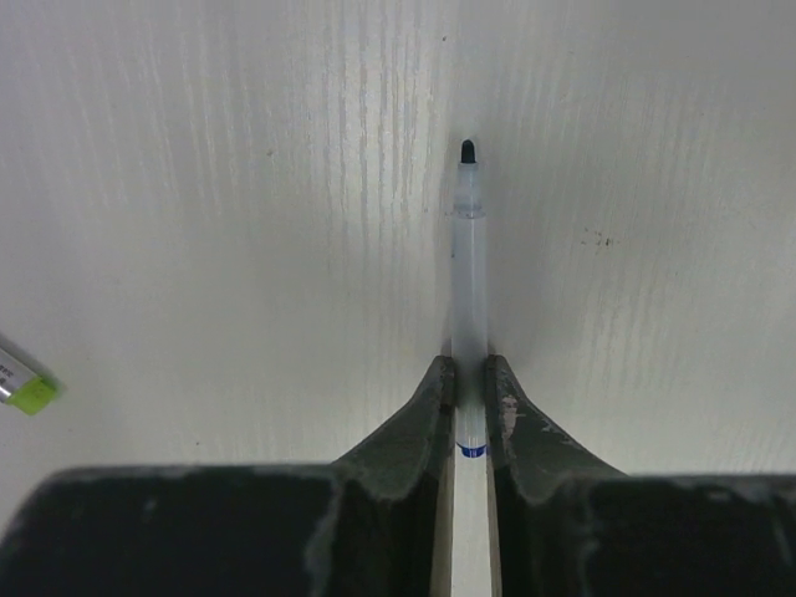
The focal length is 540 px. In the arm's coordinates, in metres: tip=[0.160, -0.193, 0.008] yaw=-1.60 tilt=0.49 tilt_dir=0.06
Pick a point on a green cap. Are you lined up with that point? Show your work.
Green cap: at (32, 397)
Where the gripper would land: (471, 365)
Gap right in the image ≈ -0.129 m
Gap up in the image ≈ -0.010 m
Image right, in the arm's axes = (cos(yaw), sin(yaw)) = (cos(-1.60), sin(-1.60)) = (-0.029, -1.000)
Image up, in the arm's axes = (-sin(yaw), cos(yaw)) = (1.000, -0.029)
Move = gap right × image right + gap up × image up = -0.129 × (-0.029, -1.000) + (-0.010) × (1.000, -0.029) = (-0.006, 0.129) m
Target = tip + move = (0.160, -0.193) + (-0.006, 0.129) = (0.154, -0.064) m
Length of the move = √((-0.006)² + 0.129²) = 0.129 m
Lined up (within 0.02 m)? 0.129 ≥ 0.02, so no
